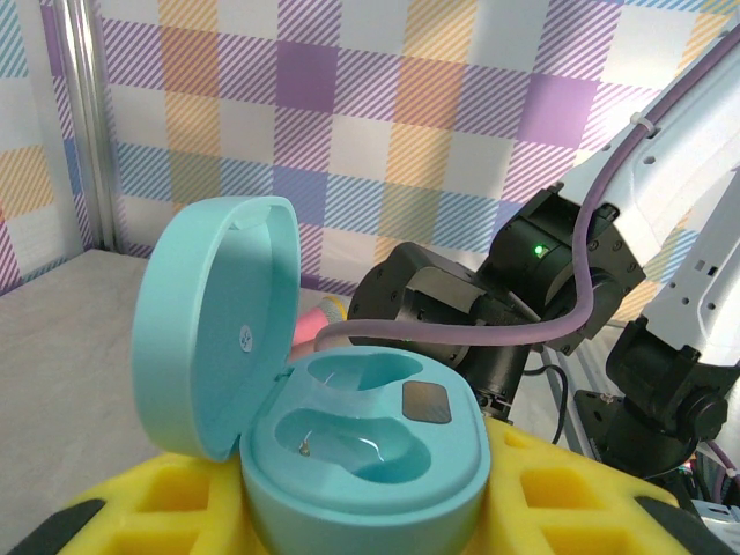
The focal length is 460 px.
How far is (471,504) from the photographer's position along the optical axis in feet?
0.197

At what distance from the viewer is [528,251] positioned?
11.12 inches

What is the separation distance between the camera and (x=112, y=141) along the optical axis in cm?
73.3

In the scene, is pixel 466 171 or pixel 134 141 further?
pixel 134 141

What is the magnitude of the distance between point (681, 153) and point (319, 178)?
1.717 feet

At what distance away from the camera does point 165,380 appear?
2.12 inches

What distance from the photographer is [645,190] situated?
0.257 metres

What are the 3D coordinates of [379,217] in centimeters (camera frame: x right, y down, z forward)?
(2.6, -9.6, 71.8)

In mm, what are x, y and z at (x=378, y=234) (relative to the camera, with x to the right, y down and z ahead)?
(24, -72, 729)

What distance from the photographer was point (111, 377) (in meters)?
0.474

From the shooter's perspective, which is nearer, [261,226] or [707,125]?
[261,226]

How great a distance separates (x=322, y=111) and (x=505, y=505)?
2.199 ft

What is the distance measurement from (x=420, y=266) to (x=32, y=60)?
0.668 m

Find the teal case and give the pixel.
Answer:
(368,460)

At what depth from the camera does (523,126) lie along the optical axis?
63.2 centimetres

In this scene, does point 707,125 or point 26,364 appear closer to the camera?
point 707,125

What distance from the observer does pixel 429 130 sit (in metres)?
0.653

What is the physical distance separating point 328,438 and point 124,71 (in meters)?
0.784
